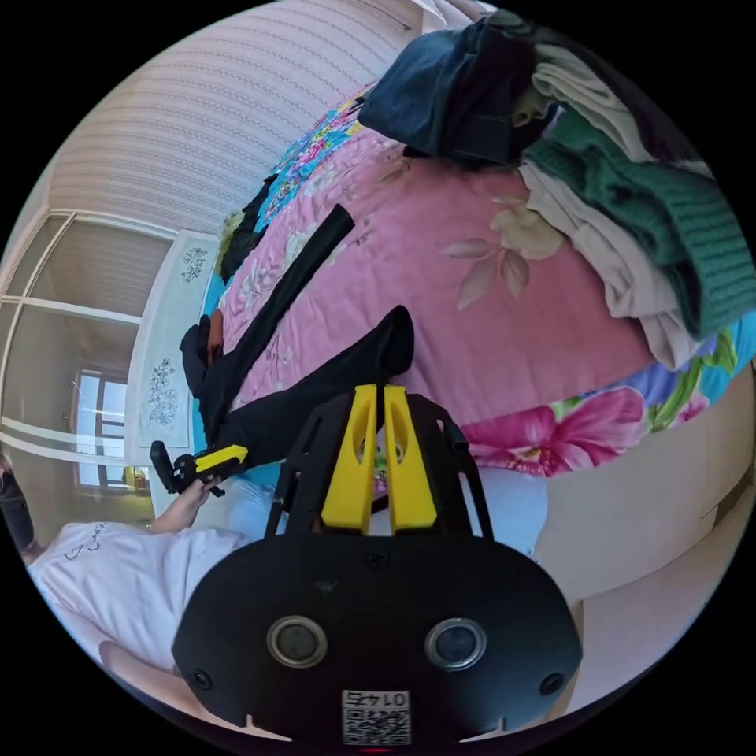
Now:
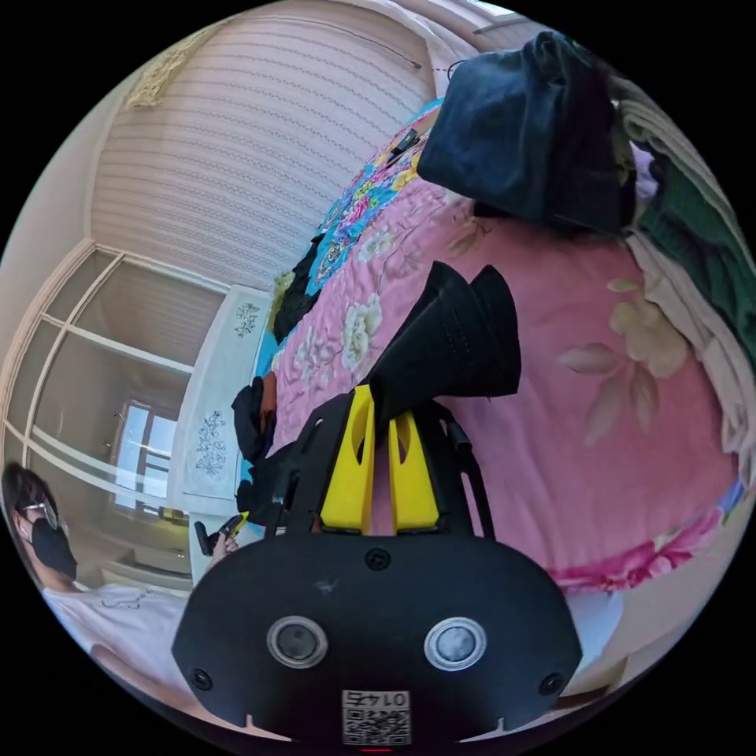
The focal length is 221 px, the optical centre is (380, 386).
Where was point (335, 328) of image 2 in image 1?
[277, 257]
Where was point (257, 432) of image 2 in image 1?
[205, 367]
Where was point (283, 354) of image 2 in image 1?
[229, 292]
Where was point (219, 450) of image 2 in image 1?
[170, 399]
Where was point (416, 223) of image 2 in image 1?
[357, 162]
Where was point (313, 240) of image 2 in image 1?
[266, 180]
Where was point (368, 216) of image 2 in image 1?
[321, 157]
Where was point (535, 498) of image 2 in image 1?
[420, 356]
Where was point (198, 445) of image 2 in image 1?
[150, 396]
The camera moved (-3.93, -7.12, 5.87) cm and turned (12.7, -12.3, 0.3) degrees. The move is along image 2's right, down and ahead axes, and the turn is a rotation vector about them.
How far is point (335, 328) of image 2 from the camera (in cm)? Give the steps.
Same point in image 1: (277, 257)
Lens distortion: too large to triangulate
Depth ≈ 52.0 cm
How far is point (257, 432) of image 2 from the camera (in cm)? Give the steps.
Same point in image 1: (205, 367)
Lens distortion: too large to triangulate
Depth ≈ 70.3 cm
